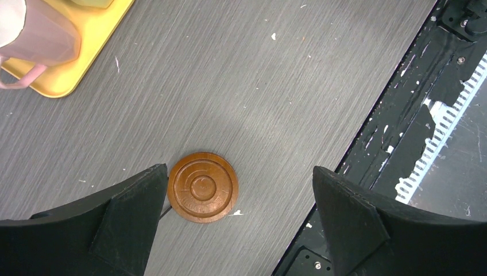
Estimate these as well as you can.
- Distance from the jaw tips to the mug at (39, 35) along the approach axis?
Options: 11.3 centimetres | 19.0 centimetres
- 19.0 centimetres
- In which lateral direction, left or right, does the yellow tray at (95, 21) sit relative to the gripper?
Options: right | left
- left
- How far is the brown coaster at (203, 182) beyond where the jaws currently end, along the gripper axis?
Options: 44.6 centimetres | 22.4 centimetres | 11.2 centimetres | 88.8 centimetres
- 11.2 centimetres
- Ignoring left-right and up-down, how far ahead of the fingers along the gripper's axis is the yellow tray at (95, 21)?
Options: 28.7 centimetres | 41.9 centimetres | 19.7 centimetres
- 28.7 centimetres
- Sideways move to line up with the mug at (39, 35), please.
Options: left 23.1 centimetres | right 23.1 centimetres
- left 23.1 centimetres
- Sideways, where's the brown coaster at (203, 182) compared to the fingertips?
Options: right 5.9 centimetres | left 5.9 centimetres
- left 5.9 centimetres
